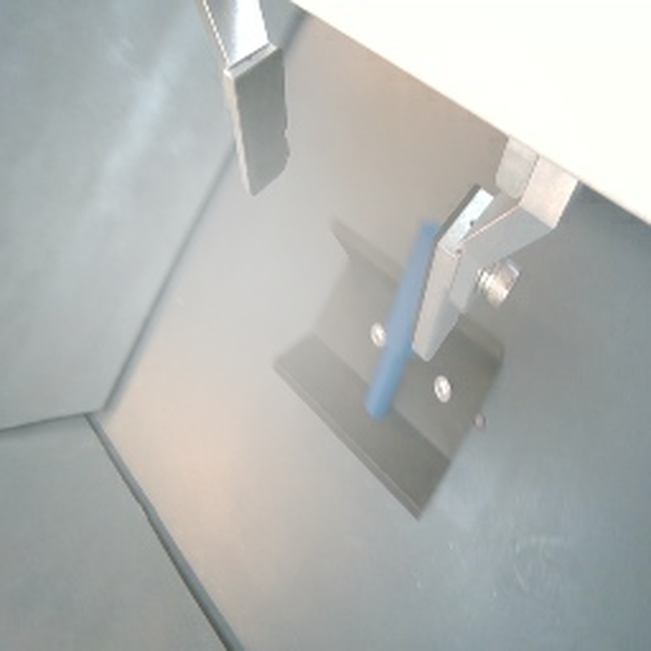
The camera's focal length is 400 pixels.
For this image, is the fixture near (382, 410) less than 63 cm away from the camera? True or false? True
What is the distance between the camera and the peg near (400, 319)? 21.9 cm
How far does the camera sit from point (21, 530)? 30.8 cm
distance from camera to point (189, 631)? 28.5 cm
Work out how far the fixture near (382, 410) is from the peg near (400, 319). 5.6 cm
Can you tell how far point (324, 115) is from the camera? 33.5 cm
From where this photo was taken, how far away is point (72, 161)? 33.1 cm
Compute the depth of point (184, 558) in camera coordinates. 31.6 cm
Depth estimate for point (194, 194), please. 35.9 cm
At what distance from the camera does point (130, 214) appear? 34.8 cm
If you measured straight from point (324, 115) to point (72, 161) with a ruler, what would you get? 21.4 cm
